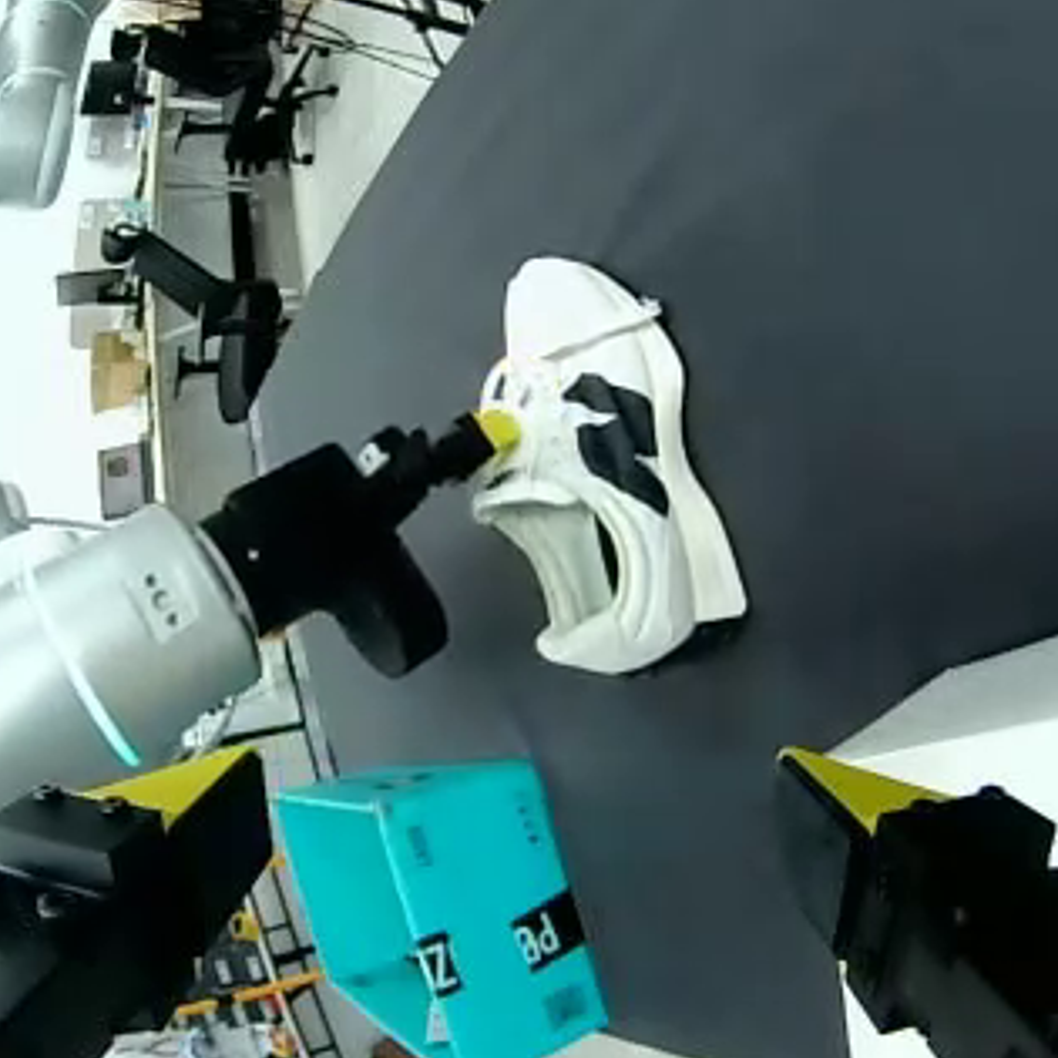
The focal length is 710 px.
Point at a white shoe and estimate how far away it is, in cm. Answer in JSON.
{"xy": [599, 495], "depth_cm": 39.7}
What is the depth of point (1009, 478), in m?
0.278
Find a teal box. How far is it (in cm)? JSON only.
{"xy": [441, 911], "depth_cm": 50.7}
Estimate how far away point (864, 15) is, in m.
0.299
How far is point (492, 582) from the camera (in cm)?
63.9
